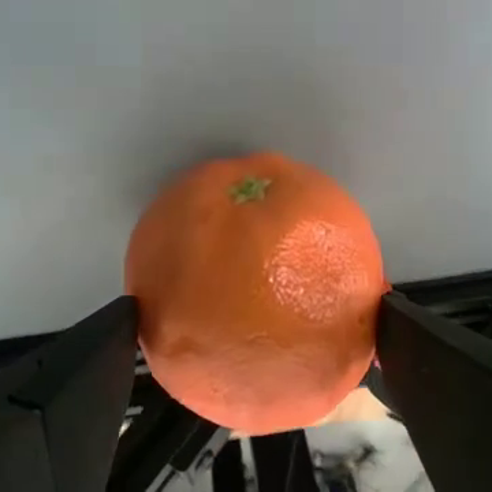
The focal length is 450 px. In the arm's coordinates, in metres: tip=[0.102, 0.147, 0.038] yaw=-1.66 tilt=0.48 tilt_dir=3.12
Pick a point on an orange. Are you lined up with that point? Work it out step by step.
Orange: at (256, 287)
Spot straight below the gripper: (268, 318)
Error right in the picture ~ -0.004 m
Error up in the picture ~ 0.021 m
Picture right, in the arm's axes = (cos(yaw), sin(yaw)) = (cos(-1.66), sin(-1.66)) = (-0.089, -0.996)
Picture up, in the arm's axes = (-sin(yaw), cos(yaw)) = (0.996, -0.089)
Move = error right * picture right + error up * picture up = -0.004 * (-0.089, -0.996) + 0.021 * (0.996, -0.089) = (0.021, 0.002) m
Target = tip + move = (0.102, 0.147) + (0.021, 0.002) = (0.123, 0.149) m
Distance to move = sqrt(0.021**2 + 0.002**2) = 0.021 m
Lined up (within 0.02 m)? 0.021 >= 0.02, so no
